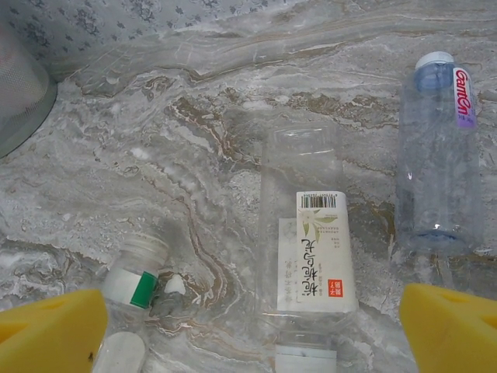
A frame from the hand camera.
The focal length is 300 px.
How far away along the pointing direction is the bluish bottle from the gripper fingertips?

about 13.8 centimeters

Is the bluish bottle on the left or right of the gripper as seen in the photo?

right

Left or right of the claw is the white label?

right

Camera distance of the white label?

about 20.8 centimeters

